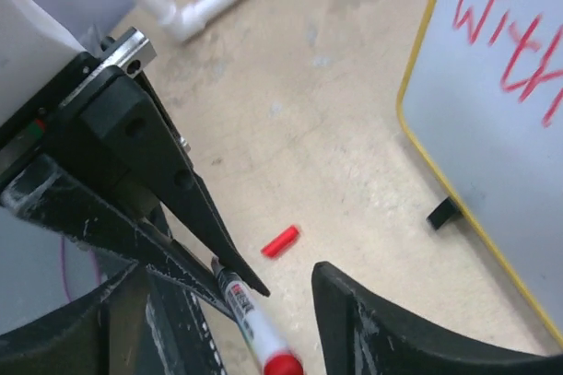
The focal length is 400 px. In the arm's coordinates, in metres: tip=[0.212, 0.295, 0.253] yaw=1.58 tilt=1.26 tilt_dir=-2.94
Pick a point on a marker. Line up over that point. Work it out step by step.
Marker: pixel (275, 357)
Spot straight below the gripper: (233, 298)
Error right in the image ≈ 0.030 m
Error up in the image ≈ -0.024 m
Image right, in the arm's axes = (cos(yaw), sin(yaw)) = (cos(1.58), sin(1.58)) = (-0.009, 1.000)
Image up, in the arm's axes = (-sin(yaw), cos(yaw)) = (-1.000, -0.009)
Move = error right × image right + error up × image up = 0.030 × (-0.009, 1.000) + (-0.024) × (-1.000, -0.009) = (0.024, 0.030) m
New position = tip + move = (0.212, 0.295) + (0.024, 0.030) = (0.236, 0.325) m
Distance to move = √(0.024² + 0.030²) = 0.038 m
Already lined up (within 0.02 m)? 0.038 ≥ 0.02, so no
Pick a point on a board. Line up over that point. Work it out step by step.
Board: pixel (508, 103)
Spot straight below the gripper: (233, 298)
Error right in the image ≈ 0.118 m
Error up in the image ≈ 0.119 m
Image right, in the arm's axes = (cos(yaw), sin(yaw)) = (cos(1.58), sin(1.58)) = (-0.009, 1.000)
Image up, in the arm's axes = (-sin(yaw), cos(yaw)) = (-1.000, -0.009)
Move = error right × image right + error up × image up = 0.118 × (-0.009, 1.000) + 0.119 × (-1.000, -0.009) = (-0.120, 0.117) m
New position = tip + move = (0.212, 0.295) + (-0.120, 0.117) = (0.092, 0.412) m
Distance to move = √((-0.120)² + 0.117²) = 0.168 m
Already lined up (within 0.02 m)? 0.168 ≥ 0.02, so no
